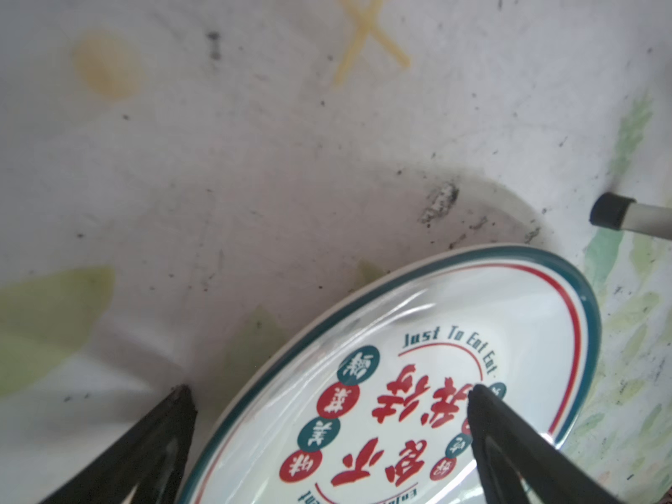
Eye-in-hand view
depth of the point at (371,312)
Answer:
The camera is 3.8 in from the point at (371,312).
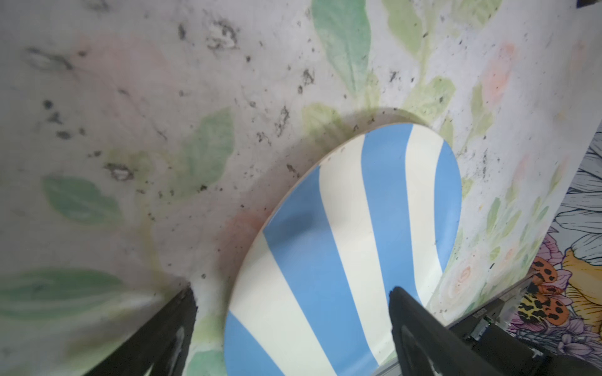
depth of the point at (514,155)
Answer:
The camera is 9.2 in from the point at (514,155).
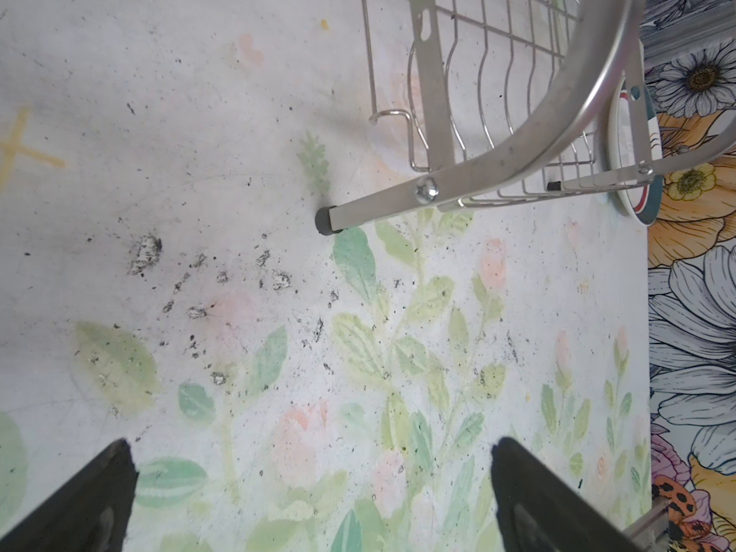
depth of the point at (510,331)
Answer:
The camera is 14.2 in from the point at (510,331).
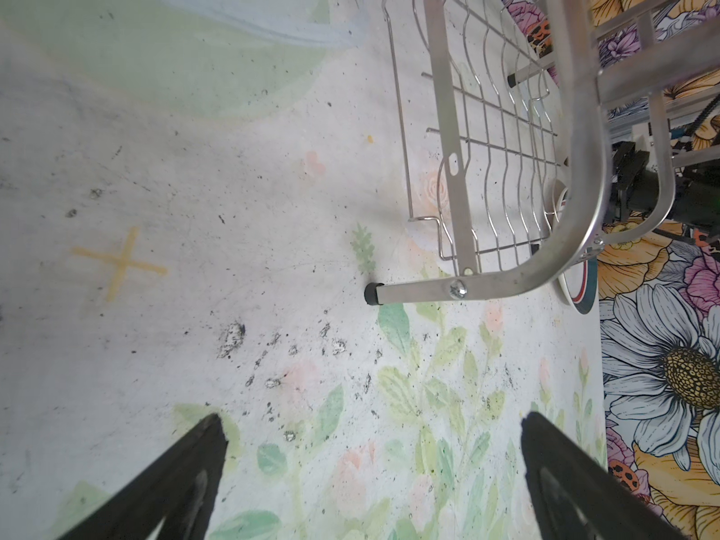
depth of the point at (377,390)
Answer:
The camera is 8.9 in from the point at (377,390).
